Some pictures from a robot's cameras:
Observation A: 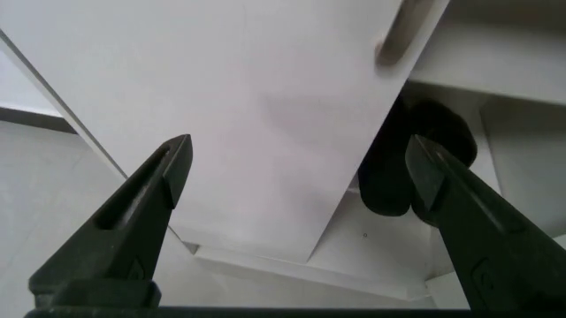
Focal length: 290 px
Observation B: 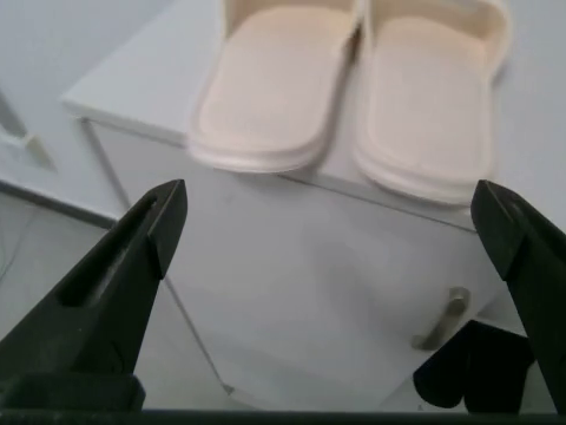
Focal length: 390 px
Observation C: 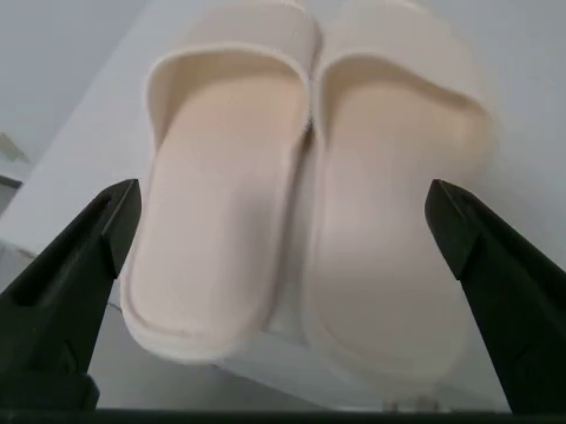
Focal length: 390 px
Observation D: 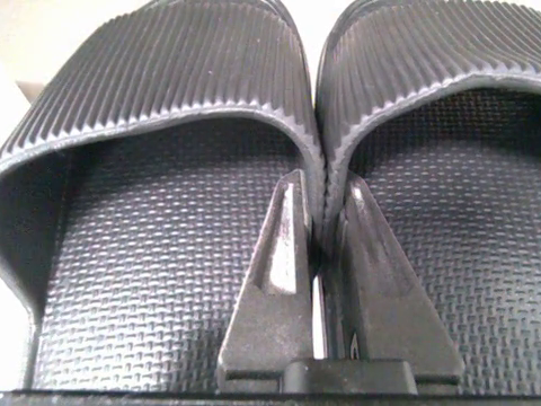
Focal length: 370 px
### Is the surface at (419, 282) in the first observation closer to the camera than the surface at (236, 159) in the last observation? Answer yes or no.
No

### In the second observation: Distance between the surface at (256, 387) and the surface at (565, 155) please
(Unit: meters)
Around 0.630 metres

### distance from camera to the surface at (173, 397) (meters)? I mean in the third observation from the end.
Around 0.776 metres

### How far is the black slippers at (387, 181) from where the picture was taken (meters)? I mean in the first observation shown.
Around 0.370 metres

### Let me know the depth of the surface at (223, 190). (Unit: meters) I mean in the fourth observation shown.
Around 0.145 metres

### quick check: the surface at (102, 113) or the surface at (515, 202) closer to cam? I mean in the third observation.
The surface at (515, 202)

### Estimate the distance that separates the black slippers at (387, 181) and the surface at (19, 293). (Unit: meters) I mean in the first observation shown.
Around 0.747 metres

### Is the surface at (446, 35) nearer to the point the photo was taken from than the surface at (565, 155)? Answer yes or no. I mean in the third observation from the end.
No

